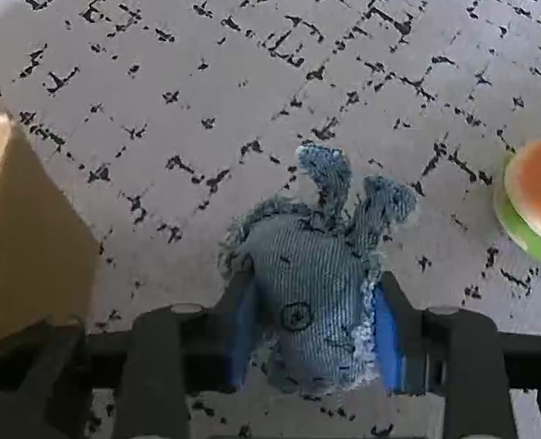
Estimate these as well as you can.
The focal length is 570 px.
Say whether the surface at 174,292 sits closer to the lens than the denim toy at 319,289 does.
no

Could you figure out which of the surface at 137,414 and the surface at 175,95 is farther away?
The surface at 175,95, it's more distant.

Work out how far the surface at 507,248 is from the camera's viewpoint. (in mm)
Approximately 210 millimetres.

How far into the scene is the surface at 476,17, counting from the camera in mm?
It's 256 millimetres away.

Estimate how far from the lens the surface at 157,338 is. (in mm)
That's 92 millimetres.

